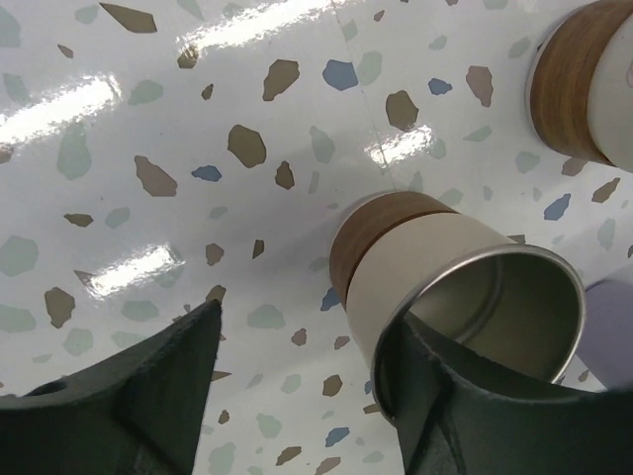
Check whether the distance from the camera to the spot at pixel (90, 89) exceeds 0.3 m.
No.
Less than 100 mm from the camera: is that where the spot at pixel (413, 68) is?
No.
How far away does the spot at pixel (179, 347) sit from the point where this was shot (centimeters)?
Maybe 10.1 cm.
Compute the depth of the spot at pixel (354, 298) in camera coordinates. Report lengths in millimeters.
137 mm or so.
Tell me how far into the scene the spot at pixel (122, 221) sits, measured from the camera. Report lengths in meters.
Its depth is about 0.163 m.
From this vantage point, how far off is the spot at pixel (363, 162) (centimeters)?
Maybe 17.9 cm.
